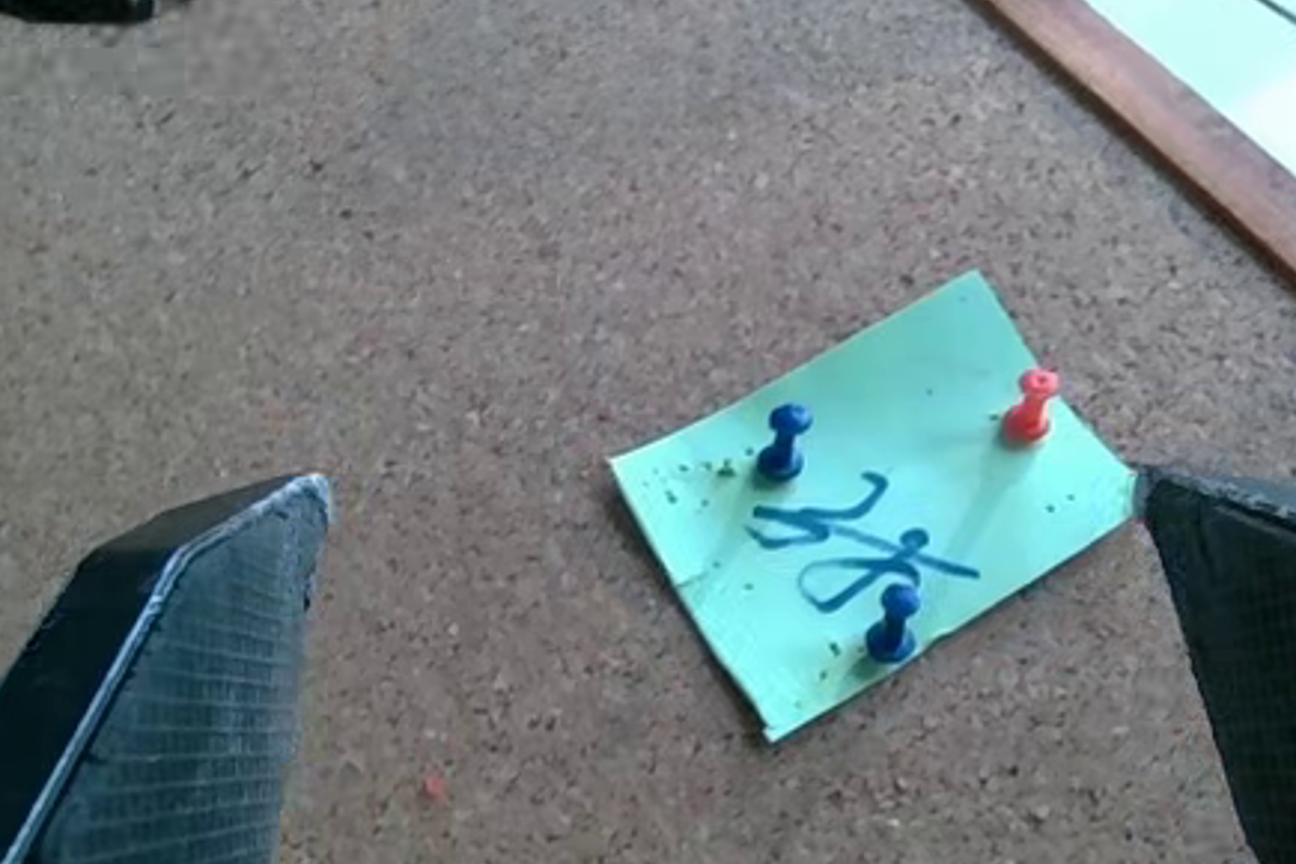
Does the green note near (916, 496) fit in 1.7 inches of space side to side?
No
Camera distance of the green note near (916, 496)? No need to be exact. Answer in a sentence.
From where the picture was taken, the green note near (916, 496) is about 8 inches away.
